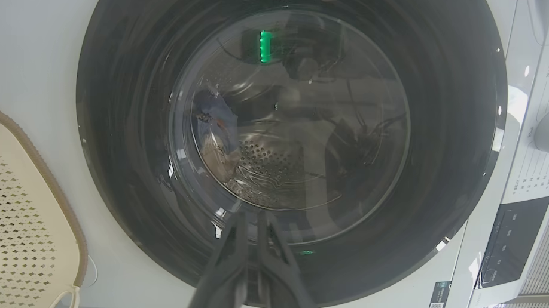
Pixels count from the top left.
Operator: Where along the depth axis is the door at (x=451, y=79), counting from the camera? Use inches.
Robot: Around 11.6 inches.
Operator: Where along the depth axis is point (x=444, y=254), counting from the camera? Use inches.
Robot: Around 15.7 inches.
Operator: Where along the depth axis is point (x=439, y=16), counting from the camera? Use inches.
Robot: Around 10.9 inches.
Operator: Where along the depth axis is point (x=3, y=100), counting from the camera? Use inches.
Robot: Around 13.8 inches.
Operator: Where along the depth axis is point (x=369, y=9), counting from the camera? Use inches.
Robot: Around 11.5 inches.
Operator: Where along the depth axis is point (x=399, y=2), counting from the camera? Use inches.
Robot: Around 11.0 inches.
